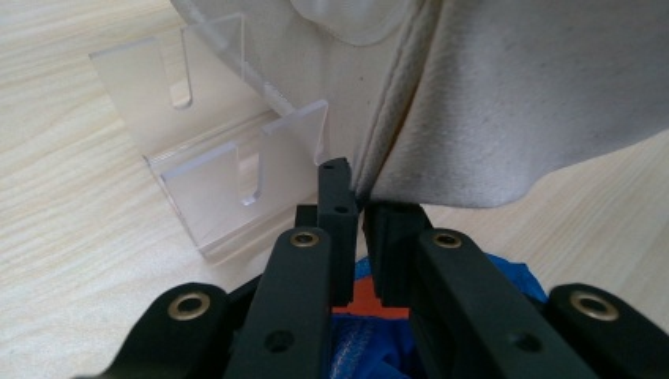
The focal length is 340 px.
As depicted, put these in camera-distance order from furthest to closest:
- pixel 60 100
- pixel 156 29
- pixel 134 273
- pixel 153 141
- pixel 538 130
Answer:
1. pixel 156 29
2. pixel 60 100
3. pixel 153 141
4. pixel 134 273
5. pixel 538 130

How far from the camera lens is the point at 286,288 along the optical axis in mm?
61

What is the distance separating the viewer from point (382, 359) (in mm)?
126

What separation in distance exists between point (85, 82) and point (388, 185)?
0.697 ft

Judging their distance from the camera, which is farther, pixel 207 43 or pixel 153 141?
pixel 153 141

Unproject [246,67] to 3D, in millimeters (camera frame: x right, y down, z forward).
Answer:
(-45, -63, 175)

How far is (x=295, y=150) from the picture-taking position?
140 mm

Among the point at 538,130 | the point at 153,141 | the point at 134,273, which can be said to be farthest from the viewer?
the point at 153,141

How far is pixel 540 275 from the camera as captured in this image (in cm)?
18.3

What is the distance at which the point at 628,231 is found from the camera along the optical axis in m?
0.209

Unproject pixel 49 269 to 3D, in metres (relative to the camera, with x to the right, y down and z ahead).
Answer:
(-0.125, 0.035, 0.149)

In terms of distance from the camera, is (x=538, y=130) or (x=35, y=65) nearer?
(x=538, y=130)

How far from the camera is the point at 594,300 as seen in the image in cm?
6.1

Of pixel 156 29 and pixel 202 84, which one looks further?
pixel 156 29

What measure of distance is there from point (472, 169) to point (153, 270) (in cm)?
14.3

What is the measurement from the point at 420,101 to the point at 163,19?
0.249 metres

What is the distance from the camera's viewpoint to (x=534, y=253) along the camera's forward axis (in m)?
0.190

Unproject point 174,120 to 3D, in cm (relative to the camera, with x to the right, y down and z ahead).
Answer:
(-8.2, -3.5, 17.5)

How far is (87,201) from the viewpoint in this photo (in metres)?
0.168

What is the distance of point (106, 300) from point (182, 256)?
3.4 centimetres

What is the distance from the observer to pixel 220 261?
162 millimetres

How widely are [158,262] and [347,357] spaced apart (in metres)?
0.096

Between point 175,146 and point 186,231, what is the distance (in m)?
0.052
